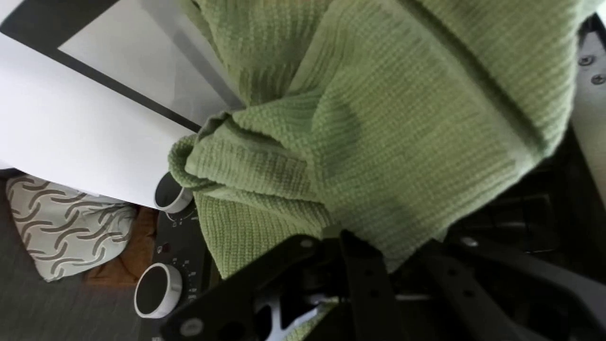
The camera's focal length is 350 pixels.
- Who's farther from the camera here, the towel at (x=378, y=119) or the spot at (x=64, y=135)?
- My answer is the spot at (x=64, y=135).
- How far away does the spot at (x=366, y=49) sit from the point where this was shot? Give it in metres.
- Roughly 0.120 m.
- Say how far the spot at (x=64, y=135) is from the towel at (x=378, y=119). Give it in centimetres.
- Somewhere around 39.4 cm.
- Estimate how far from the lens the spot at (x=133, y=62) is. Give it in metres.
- I'd estimate 0.230 m.
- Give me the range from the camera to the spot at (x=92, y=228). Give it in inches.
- About 43.3 in from the camera.
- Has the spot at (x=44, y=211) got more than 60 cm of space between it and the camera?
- Yes.
